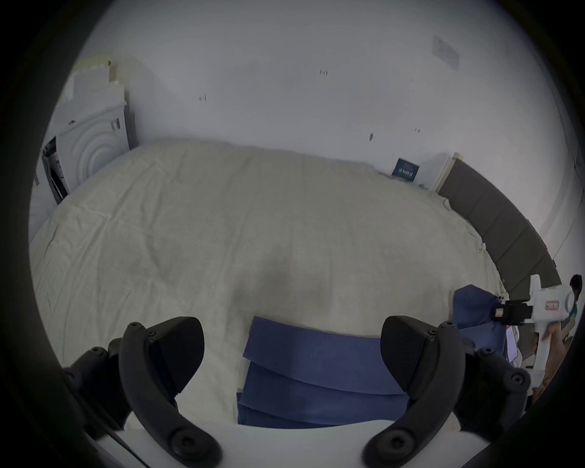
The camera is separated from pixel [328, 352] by 21.7 cm.
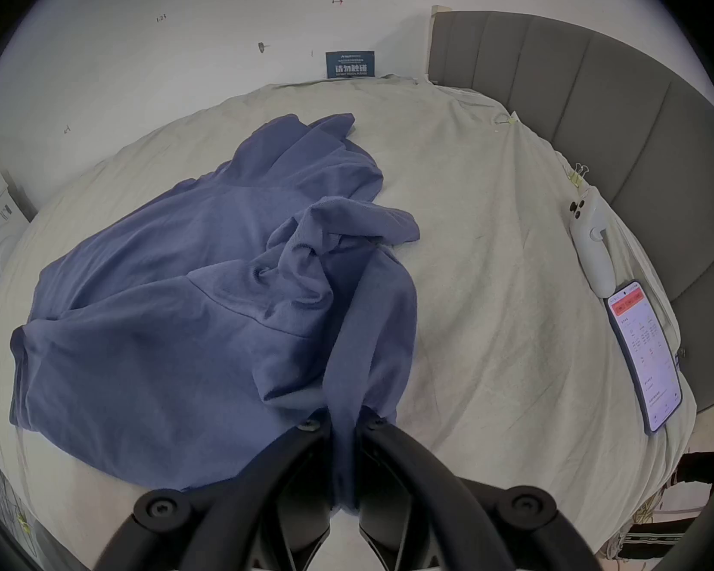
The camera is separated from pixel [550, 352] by 14.6 cm.
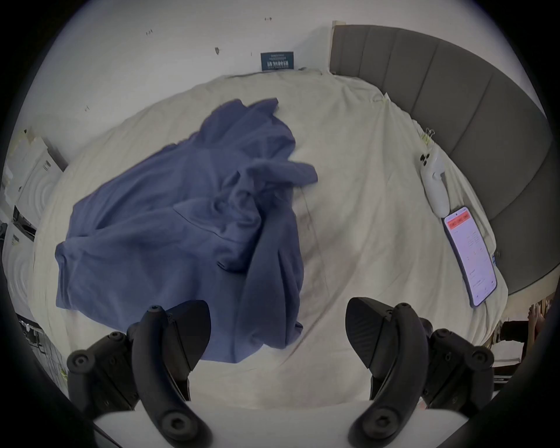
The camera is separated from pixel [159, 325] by 6.3 cm.
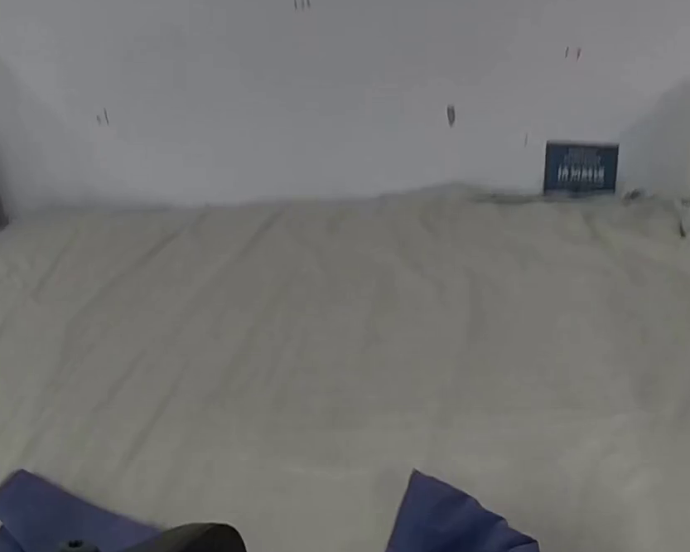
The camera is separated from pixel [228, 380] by 53.5 cm.
